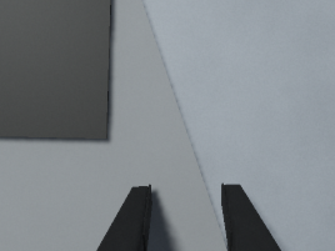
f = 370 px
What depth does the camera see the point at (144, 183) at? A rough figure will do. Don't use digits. Fourteen centimetres.
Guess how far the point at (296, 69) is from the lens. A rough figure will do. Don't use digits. Fifteen centimetres.
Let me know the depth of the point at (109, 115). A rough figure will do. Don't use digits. Fourteen centimetres.
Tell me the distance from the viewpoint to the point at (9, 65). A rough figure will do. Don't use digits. Fourteen centimetres.
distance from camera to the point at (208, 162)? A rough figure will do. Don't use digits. Fourteen centimetres.
